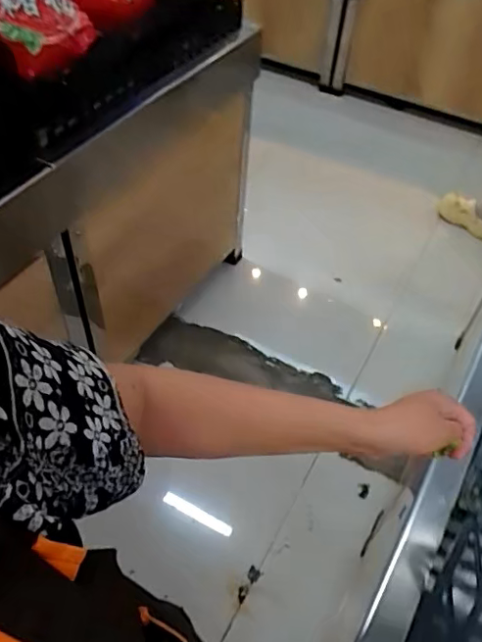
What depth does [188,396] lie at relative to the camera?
464 mm

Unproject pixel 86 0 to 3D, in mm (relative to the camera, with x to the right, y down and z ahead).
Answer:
(-270, -560, 1003)

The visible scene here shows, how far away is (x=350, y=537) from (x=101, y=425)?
49.10 inches

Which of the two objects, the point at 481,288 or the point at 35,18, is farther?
the point at 481,288

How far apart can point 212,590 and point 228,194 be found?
1.136 metres

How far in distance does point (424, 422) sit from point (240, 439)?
163 mm

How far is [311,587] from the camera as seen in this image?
4.426 ft

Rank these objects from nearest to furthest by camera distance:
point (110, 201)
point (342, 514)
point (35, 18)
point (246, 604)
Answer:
1. point (35, 18)
2. point (110, 201)
3. point (246, 604)
4. point (342, 514)

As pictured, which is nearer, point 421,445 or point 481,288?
point 421,445

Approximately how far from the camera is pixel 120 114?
1.177 metres

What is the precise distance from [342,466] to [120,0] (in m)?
1.248

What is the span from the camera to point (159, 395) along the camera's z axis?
0.459 meters

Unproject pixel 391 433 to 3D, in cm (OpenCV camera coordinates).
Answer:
(12.9, 9.7, 47.3)

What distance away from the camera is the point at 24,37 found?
88.4 centimetres

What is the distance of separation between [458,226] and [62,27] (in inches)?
75.24

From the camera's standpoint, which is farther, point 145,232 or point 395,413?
point 145,232

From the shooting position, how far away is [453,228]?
2435mm

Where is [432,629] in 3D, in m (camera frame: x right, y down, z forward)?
(0.197, 0.317, 0.557)

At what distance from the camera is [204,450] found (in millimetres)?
480

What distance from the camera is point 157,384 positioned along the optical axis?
0.457 m

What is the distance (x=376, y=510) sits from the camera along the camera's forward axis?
4.885 ft

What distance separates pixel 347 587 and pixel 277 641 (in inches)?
8.27

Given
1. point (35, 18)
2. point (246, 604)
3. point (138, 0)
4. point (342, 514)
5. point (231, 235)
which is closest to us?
point (35, 18)
